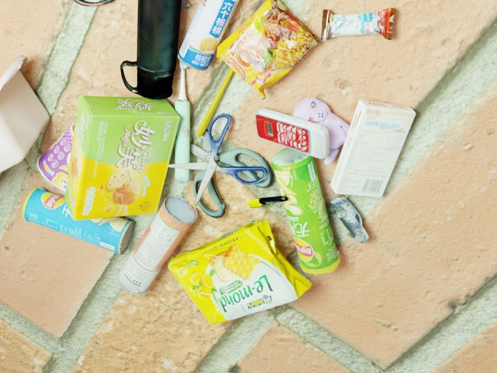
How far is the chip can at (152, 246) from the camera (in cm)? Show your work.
Edge pixels: (186, 201), (126, 291)
Actual span across the line of sight ≈ 20.8 cm
Span in pixels = √((186 - 126)² + (291 - 201)²) = 108 px
Focal length ≈ 550 px
Distance from the camera = focal length · actual span / span in pixels = 550 · 20.8 / 108 = 105.9 cm
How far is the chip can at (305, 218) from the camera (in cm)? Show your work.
Edge pixels: (288, 148), (325, 273)
Actual span across the line of sight ≈ 22.0 cm
Span in pixels = √((325 - 288)² + (273 - 148)²) = 130 px
Distance from the camera = focal length · actual span / span in pixels = 550 · 22.0 / 130 = 93.1 cm
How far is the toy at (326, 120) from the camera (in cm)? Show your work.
Edge pixels: (297, 103), (334, 159)
Actual span across the line of sight ≈ 10.7 cm
Span in pixels = √((334 - 297)² + (159 - 103)²) = 67 px
Distance from the camera = focal length · actual span / span in pixels = 550 · 10.7 / 67 = 87.8 cm
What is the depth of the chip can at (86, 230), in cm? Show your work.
Edge pixels: (24, 201), (131, 239)
Actual span across the line of sight ≈ 22.1 cm
Span in pixels = √((131 - 24)² + (239 - 201)²) = 114 px
Distance from the camera = focal length · actual span / span in pixels = 550 · 22.1 / 114 = 106.6 cm
